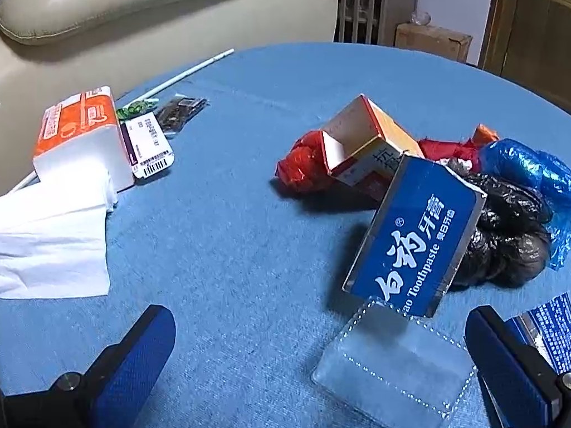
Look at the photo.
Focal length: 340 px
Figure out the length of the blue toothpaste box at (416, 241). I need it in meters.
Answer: 0.084 meters
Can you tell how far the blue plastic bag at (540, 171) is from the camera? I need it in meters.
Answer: 0.218 meters
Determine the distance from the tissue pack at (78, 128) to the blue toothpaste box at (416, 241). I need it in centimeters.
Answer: 29.0 centimeters
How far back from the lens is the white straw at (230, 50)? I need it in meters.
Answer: 0.623 meters
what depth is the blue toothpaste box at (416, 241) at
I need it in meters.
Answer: 0.184 meters
